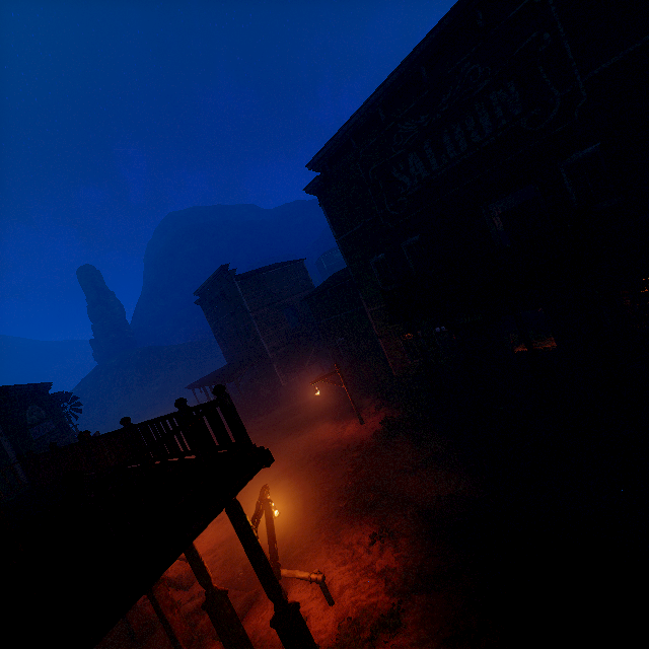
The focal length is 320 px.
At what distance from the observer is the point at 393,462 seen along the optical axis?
11.9 m

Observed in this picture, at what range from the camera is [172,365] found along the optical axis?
220 ft

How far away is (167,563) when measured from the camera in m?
3.34

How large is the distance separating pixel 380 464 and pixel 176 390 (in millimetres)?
60763

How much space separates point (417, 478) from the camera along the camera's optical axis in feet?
34.6

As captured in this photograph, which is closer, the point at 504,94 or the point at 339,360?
the point at 504,94

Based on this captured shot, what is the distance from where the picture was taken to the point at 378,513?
32.0ft

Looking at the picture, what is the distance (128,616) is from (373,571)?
19.1 feet

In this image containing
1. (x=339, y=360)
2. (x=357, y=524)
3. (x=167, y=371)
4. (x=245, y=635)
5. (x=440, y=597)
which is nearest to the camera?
(x=245, y=635)

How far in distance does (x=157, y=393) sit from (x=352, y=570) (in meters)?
66.2

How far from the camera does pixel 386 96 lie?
1223 cm

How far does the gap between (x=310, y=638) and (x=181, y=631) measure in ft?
12.1

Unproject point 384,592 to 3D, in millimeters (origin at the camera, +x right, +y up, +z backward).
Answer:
(1349, -5996, -7254)

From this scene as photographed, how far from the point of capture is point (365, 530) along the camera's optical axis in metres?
9.28

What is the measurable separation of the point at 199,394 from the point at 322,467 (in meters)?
48.0

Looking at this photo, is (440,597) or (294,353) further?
(294,353)

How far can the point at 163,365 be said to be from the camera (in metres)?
67.8

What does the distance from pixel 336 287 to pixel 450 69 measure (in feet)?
44.8

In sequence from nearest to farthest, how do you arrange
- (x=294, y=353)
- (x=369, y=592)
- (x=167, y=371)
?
(x=369, y=592) → (x=294, y=353) → (x=167, y=371)

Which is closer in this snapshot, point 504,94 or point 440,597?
point 440,597

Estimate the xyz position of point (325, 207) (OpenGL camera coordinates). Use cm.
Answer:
(3, 602, -1669)

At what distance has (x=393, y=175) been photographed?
13.4 metres

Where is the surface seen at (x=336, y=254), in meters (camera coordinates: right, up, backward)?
(2.32, 14.00, -64.44)
